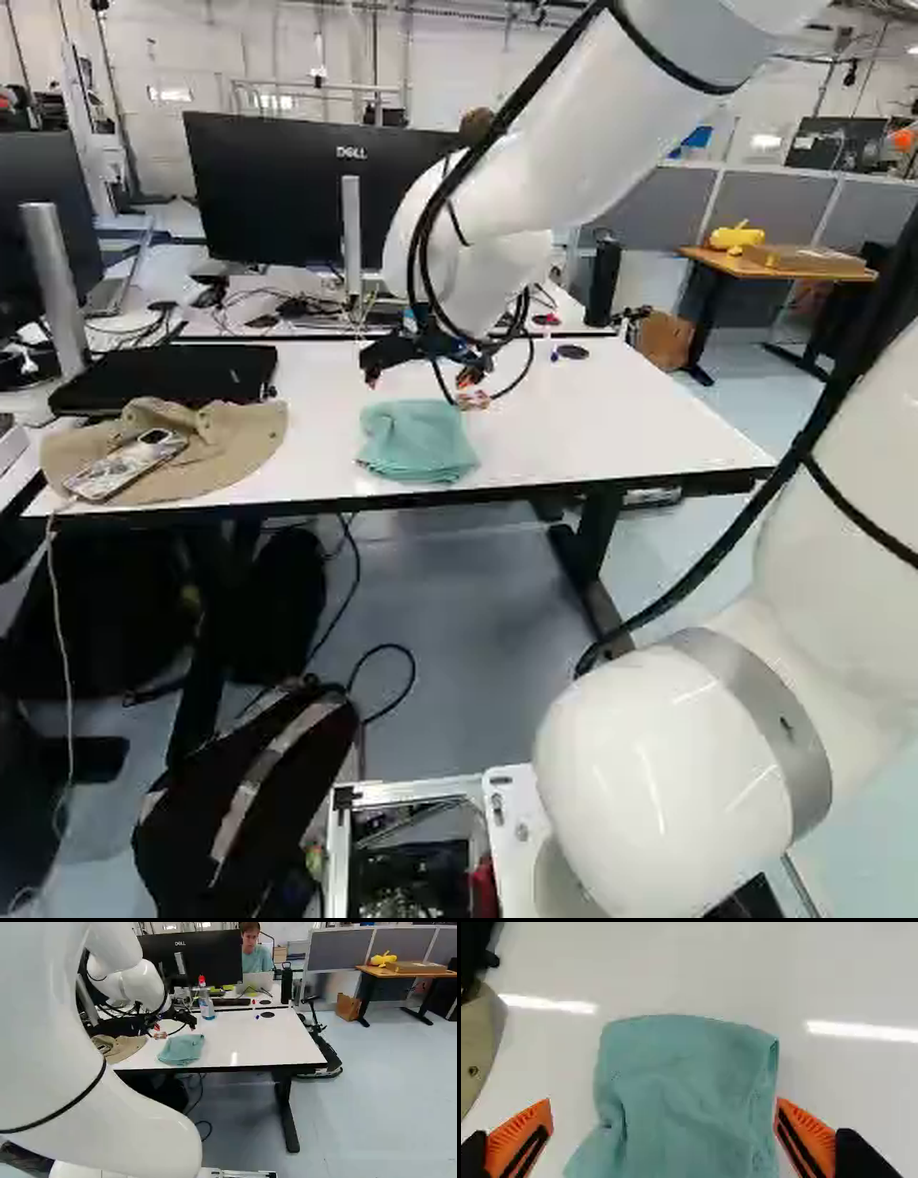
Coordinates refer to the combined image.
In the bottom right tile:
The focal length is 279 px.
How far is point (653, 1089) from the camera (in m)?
0.247
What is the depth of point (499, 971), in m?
0.376
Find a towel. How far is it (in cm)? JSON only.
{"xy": [684, 1139], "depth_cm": 23.7}
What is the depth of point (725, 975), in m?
0.334
